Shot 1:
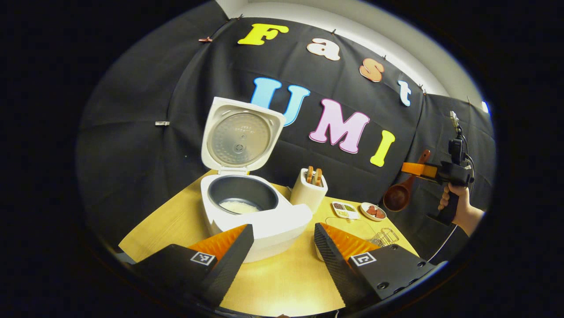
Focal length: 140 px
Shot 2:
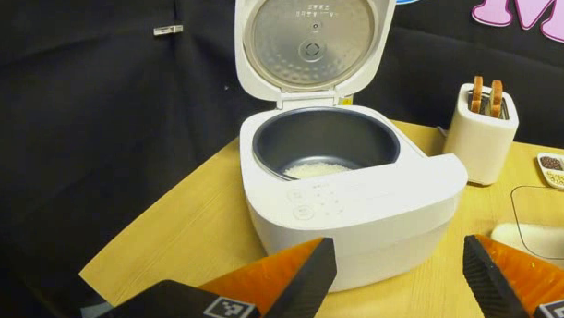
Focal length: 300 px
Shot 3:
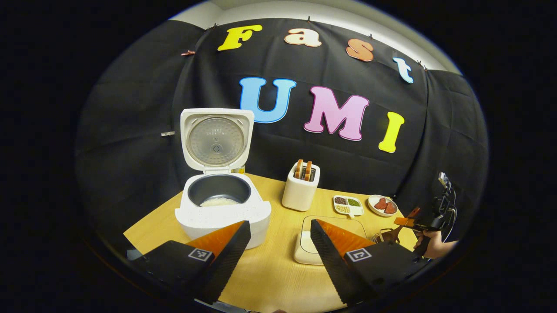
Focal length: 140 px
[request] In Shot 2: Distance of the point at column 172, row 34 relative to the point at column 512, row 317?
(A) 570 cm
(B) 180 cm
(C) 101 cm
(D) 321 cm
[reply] (C)
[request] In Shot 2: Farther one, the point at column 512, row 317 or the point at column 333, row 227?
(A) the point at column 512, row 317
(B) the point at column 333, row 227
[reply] (B)
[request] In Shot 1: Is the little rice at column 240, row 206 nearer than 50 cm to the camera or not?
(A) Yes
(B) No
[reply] (A)
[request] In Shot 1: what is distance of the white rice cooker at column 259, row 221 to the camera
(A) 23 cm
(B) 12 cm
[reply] (A)
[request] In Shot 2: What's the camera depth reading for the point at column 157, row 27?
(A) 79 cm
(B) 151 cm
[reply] (A)
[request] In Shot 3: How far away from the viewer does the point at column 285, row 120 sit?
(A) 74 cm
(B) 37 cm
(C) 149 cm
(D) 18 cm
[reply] (A)
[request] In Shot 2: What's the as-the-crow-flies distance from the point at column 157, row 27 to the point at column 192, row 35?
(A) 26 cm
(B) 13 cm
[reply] (B)
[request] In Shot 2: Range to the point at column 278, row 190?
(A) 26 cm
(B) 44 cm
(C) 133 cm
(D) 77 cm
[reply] (A)
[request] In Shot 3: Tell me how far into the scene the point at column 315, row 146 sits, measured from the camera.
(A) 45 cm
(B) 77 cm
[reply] (B)
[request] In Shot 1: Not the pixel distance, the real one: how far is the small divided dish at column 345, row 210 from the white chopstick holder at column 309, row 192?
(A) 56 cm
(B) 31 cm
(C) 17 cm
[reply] (B)
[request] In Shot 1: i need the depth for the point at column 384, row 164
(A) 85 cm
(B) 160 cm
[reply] (A)
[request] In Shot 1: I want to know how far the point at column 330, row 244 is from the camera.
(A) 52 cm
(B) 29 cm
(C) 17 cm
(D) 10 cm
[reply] (D)
